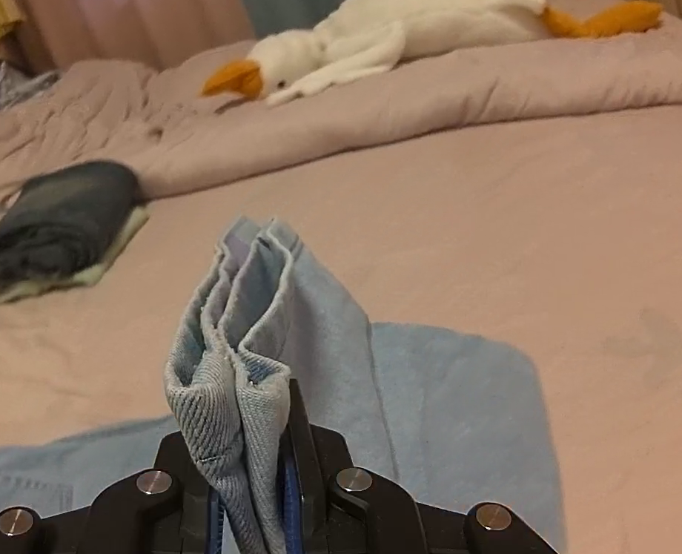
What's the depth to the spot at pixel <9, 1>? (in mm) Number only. 1029
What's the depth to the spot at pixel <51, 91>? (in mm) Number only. 1087
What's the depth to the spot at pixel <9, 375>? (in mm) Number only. 424
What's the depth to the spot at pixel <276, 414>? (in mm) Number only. 86
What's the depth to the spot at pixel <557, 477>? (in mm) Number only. 220
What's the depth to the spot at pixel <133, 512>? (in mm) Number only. 64
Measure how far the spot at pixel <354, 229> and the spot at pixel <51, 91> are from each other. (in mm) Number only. 1162
